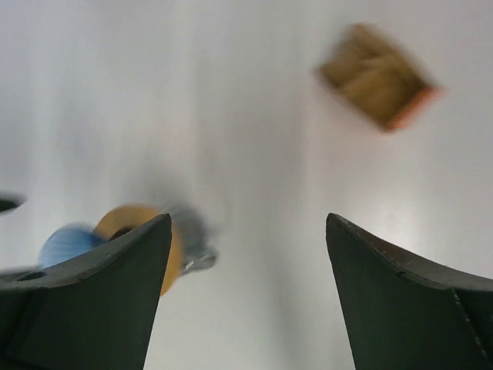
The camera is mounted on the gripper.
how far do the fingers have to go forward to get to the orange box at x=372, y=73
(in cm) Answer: 17.8
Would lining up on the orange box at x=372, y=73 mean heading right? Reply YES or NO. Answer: YES
